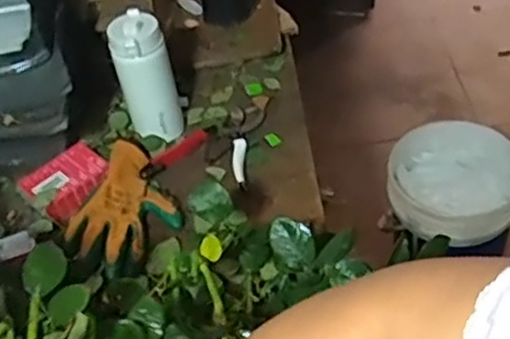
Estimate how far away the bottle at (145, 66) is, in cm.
100.3
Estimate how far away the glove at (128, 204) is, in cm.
92.5
